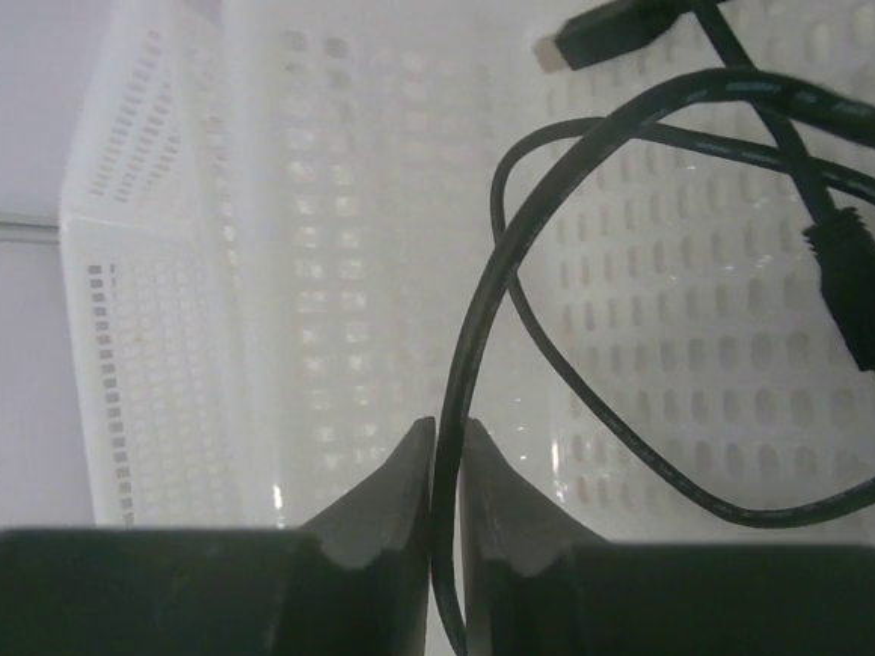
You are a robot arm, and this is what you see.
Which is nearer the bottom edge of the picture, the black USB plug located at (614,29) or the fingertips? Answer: the fingertips
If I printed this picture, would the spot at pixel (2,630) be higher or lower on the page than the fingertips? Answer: lower
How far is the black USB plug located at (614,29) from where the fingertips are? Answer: 0.142 meters
